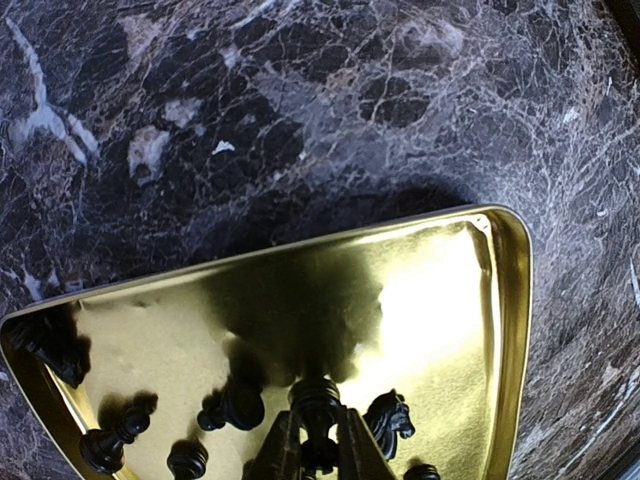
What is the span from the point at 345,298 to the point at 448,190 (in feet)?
0.143

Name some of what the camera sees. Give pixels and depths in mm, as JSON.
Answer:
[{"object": "gold tray", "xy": [450, 300], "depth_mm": 101}]

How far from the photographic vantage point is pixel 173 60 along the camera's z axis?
81mm

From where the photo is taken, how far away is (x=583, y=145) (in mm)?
93

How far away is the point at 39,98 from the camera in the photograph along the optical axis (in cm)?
7.9

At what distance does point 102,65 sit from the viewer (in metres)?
0.079

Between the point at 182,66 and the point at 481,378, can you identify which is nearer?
the point at 182,66

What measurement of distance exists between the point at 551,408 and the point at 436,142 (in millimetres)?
136

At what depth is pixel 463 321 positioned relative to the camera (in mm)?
103

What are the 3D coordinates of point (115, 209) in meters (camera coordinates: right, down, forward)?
(-0.057, -0.009, 0.089)

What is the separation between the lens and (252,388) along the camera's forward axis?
10.3cm

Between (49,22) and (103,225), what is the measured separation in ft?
0.237

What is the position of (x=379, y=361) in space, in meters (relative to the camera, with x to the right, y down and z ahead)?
(0.022, 0.039, 0.105)

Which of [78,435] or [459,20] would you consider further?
[78,435]

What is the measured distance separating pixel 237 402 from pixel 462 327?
0.248 ft

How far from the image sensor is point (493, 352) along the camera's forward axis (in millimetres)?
107

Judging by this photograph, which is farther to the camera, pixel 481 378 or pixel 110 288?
pixel 481 378

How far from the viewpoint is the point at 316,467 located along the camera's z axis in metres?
0.080
